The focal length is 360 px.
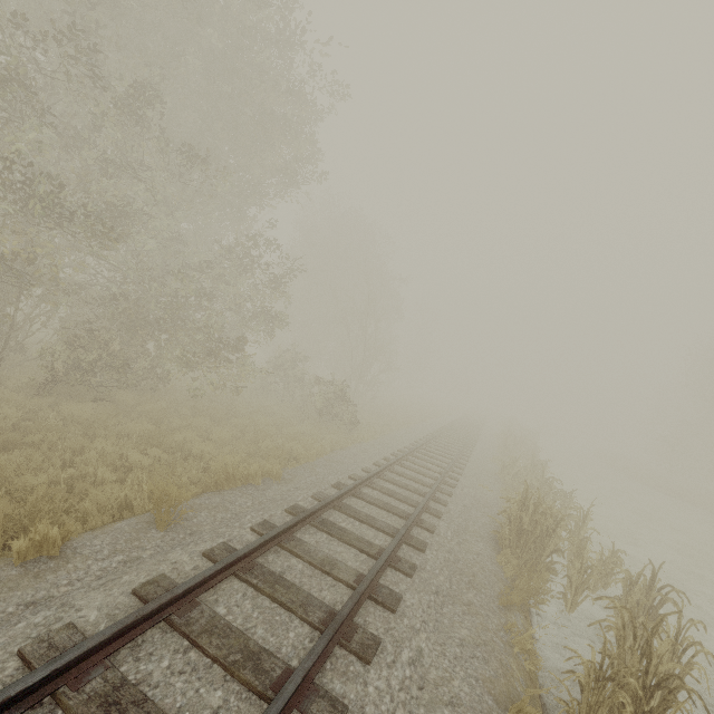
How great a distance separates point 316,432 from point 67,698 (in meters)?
11.2

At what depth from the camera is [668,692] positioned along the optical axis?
13.3 feet

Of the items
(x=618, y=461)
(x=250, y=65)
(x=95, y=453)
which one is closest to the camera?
(x=95, y=453)

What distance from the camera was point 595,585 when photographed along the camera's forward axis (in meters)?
8.45

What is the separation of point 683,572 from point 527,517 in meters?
9.04

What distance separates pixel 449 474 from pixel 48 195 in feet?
42.6

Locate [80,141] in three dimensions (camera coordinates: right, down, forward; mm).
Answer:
(-7046, -5508, 9109)

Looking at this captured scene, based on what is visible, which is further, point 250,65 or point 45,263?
point 250,65

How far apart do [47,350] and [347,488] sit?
9.14 metres

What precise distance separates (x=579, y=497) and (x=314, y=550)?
20.1 metres

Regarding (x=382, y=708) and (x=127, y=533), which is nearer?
(x=382, y=708)

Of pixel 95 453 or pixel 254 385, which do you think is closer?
pixel 95 453

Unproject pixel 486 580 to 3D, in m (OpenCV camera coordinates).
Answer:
(2.39, 4.12, 6.57)

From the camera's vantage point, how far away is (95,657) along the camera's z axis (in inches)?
119

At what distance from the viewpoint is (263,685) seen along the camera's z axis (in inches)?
127

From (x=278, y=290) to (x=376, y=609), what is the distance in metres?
10.6

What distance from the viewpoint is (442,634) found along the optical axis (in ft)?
15.9

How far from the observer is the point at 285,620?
4098 millimetres

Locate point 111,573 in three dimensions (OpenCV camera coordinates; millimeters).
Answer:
(-2896, 2555, 4203)

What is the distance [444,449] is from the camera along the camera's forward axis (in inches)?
674

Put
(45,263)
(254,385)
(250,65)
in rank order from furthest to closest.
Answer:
(254,385) > (250,65) > (45,263)

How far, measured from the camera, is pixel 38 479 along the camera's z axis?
5.95 meters
